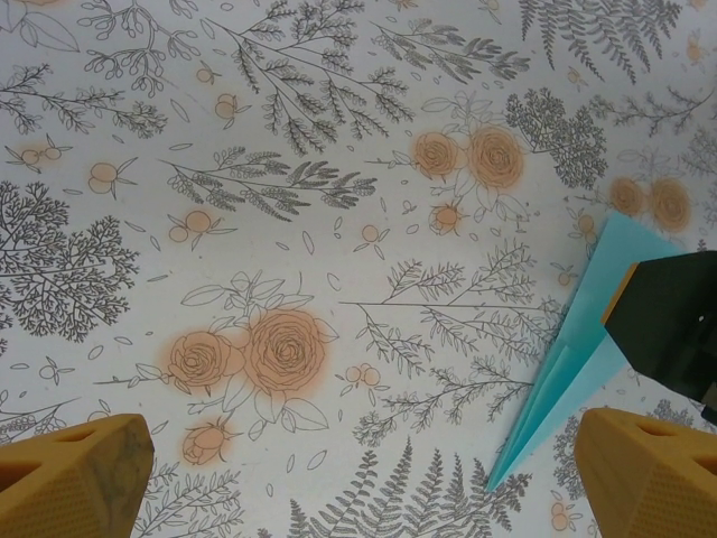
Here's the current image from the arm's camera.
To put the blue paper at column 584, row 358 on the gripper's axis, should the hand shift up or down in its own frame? down
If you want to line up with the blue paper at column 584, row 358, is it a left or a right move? right
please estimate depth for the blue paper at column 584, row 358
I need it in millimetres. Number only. 277
